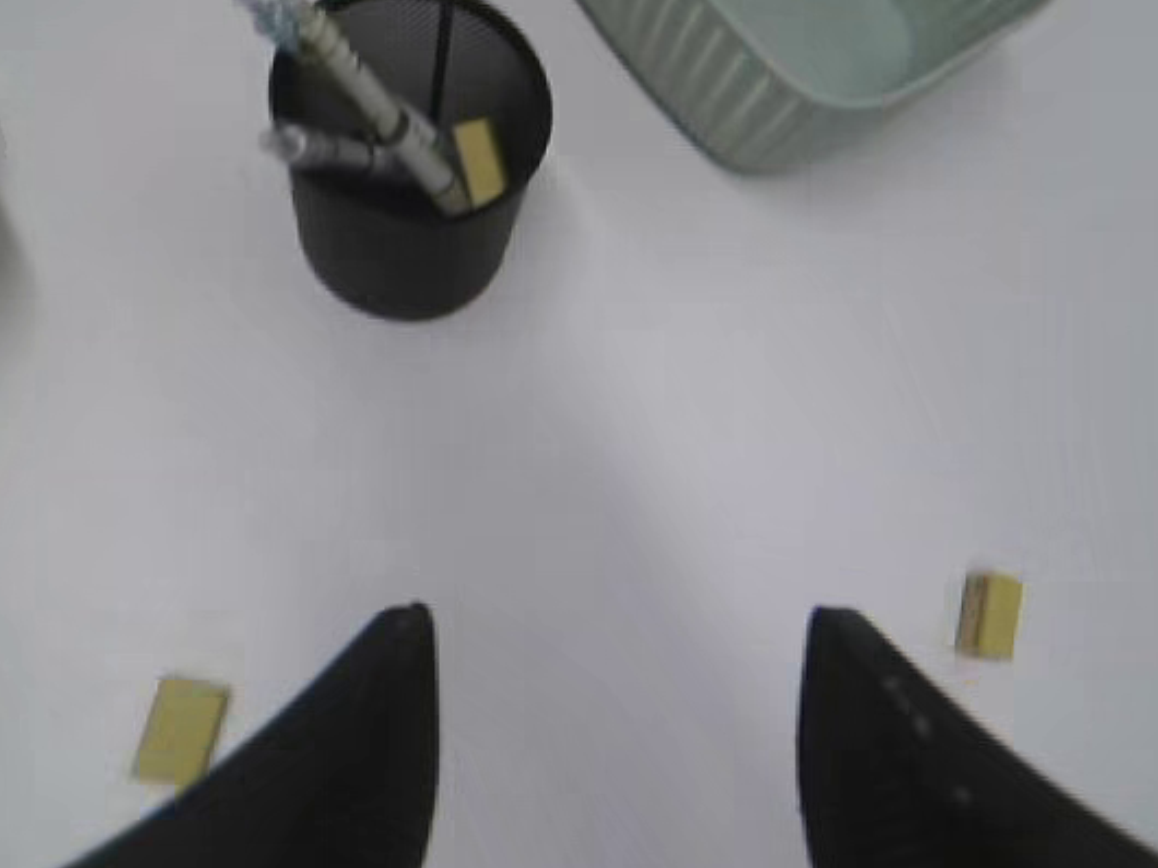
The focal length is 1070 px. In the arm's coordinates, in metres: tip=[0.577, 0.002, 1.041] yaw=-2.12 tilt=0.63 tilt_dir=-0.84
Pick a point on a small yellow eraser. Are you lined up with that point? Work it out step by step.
Small yellow eraser: pixel (990, 619)
Spot straight below the gripper: (446, 660)
Error right in the image: about 0.207 m
Error up in the image: about 0.016 m
Image right, in the arm's axes = (cos(yaw), sin(yaw)) = (cos(-2.12), sin(-2.12)) = (-0.522, -0.853)
Image up, in the arm's axes = (-sin(yaw), cos(yaw)) = (0.853, -0.522)
Move = error right * image right + error up * image up = 0.207 * (-0.522, -0.853) + 0.016 * (0.853, -0.522) = (-0.094, -0.185) m
Goal = tip + move = (0.577, 0.002) + (-0.094, -0.185) = (0.483, -0.183) m
Distance to move = sqrt((-0.094)^2 + (-0.185)^2) = 0.208 m
Lined up (within 0.02 m)? 0.208 >= 0.02, so no
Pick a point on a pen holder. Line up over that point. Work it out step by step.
Pen holder: pixel (398, 259)
Spot straight below the gripper: (446, 660)
Error right in the image: about -0.024 m
Error up in the image: about 0.125 m
Image right, in the arm's axes = (cos(yaw), sin(yaw)) = (cos(-2.12), sin(-2.12)) = (-0.522, -0.853)
Image up, in the arm's axes = (-sin(yaw), cos(yaw)) = (0.853, -0.522)
Move = error right * image right + error up * image up = -0.024 * (-0.522, -0.853) + 0.125 * (0.853, -0.522) = (0.119, -0.045) m
Goal = tip + move = (0.577, 0.002) + (0.119, -0.045) = (0.696, -0.043) m
Distance to move = sqrt(0.119^2 + (-0.045)^2) = 0.127 m
Lined up before moving (within 0.02 m)? 0.127 >= 0.02, so no
